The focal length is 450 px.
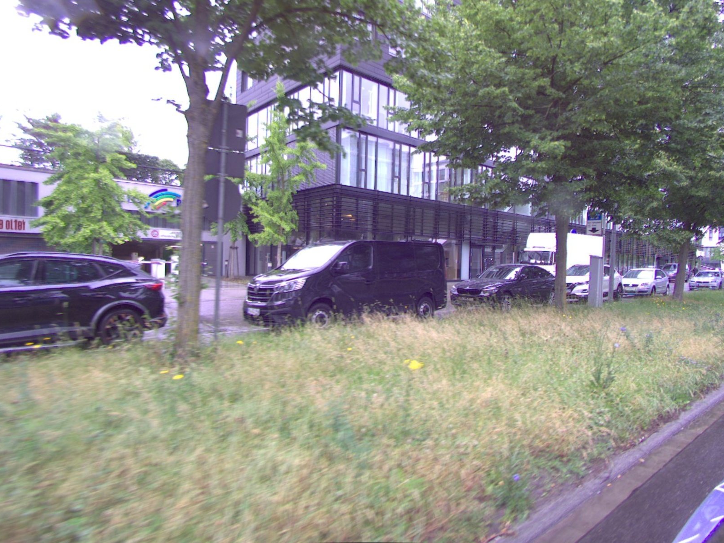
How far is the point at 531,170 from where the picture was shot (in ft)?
26.9

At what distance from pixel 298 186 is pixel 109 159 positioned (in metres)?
10.7

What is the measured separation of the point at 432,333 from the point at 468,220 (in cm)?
2279

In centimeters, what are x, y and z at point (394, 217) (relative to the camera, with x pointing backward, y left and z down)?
(-2478, -181, -285)

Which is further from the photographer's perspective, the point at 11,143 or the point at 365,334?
the point at 11,143

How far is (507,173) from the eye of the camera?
856 cm

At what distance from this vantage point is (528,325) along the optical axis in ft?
26.0

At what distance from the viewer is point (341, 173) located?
78.0 ft

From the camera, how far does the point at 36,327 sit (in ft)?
21.2

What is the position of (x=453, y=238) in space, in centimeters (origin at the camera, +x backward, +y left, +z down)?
(-3120, -640, -219)

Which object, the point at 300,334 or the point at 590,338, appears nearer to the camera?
the point at 300,334

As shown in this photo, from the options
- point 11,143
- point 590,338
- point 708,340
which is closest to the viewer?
point 708,340

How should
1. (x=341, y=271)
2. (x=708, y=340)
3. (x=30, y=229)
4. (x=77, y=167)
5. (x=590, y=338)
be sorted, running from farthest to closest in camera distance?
(x=30, y=229)
(x=77, y=167)
(x=341, y=271)
(x=590, y=338)
(x=708, y=340)

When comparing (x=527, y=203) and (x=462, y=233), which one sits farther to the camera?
(x=462, y=233)

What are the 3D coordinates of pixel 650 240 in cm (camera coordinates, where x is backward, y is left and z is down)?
(-1598, -1037, -109)

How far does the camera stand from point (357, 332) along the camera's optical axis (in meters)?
6.76

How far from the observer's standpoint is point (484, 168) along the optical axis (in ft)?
29.3

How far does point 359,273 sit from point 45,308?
5.36m

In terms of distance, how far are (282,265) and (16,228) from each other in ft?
68.3

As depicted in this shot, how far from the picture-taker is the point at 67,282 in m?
6.80

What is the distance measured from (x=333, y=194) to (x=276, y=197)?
306 cm

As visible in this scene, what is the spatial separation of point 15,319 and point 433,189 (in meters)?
24.7

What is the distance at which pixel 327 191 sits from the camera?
23.9 metres
